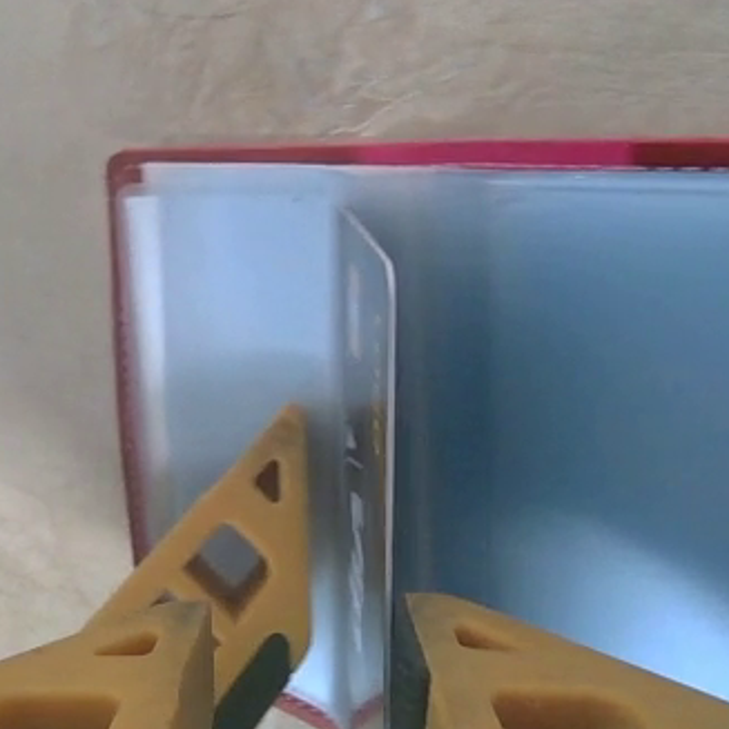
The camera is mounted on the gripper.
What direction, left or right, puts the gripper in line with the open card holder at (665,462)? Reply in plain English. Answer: The side of the gripper that the open card holder at (665,462) is on is the right.
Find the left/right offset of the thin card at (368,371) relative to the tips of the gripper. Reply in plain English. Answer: The left/right displacement of the thin card at (368,371) relative to the tool tip is 0.8 cm right.
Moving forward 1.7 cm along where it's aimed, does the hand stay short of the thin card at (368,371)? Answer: Yep.
